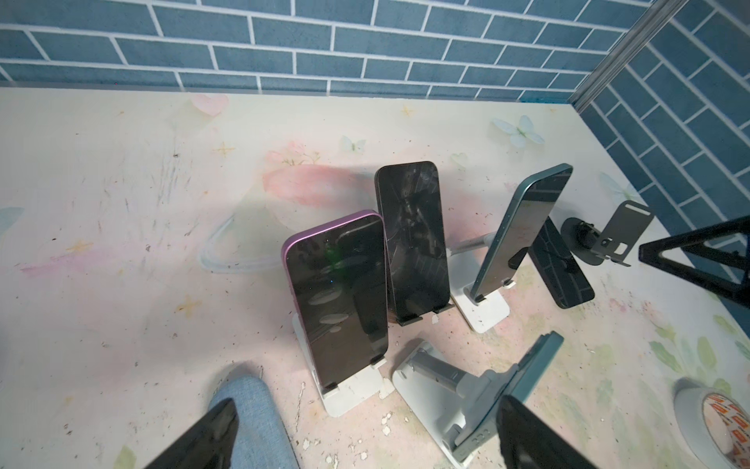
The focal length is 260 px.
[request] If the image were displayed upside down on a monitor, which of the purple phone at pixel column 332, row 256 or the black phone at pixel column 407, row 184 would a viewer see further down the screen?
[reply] the black phone
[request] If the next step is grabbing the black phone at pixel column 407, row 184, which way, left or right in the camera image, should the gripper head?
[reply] right
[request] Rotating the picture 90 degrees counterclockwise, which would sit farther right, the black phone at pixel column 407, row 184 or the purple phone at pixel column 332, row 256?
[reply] the purple phone
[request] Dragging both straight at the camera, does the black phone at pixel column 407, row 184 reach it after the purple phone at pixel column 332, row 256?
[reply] yes
